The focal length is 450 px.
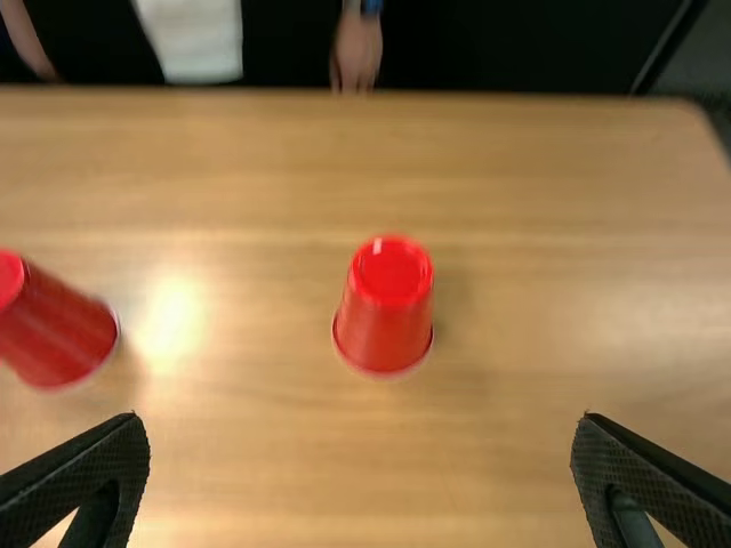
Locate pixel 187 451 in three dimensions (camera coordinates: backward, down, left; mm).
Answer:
(-370, 148, 143)

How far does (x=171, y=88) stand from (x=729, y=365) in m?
0.738

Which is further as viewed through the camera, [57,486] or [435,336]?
[435,336]

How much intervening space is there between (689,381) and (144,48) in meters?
0.737

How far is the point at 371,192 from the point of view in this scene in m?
0.506

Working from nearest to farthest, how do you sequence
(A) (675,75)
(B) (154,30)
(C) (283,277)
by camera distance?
(C) (283,277) → (B) (154,30) → (A) (675,75)

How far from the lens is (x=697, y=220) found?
0.492m

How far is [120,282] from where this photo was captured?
0.447 m

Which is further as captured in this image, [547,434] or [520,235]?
[520,235]

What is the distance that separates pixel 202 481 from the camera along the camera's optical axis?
35.8cm

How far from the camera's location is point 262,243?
47.0 centimetres

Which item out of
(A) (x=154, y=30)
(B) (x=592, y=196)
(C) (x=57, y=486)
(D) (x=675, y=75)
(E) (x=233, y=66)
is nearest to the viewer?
(C) (x=57, y=486)

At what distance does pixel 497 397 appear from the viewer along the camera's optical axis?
0.394m

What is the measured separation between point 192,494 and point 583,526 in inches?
12.25

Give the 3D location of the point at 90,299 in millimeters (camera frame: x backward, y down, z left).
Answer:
(-406, 22, 247)

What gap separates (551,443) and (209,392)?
300mm

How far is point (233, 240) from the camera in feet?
1.550

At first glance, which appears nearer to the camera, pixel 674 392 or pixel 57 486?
pixel 57 486

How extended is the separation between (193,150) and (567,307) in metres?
0.457

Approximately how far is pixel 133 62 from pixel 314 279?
0.426 metres

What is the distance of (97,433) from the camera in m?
0.080

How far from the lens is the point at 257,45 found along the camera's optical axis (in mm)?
601

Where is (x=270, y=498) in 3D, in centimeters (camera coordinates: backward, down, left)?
(-35.3, 17.9, 7.1)
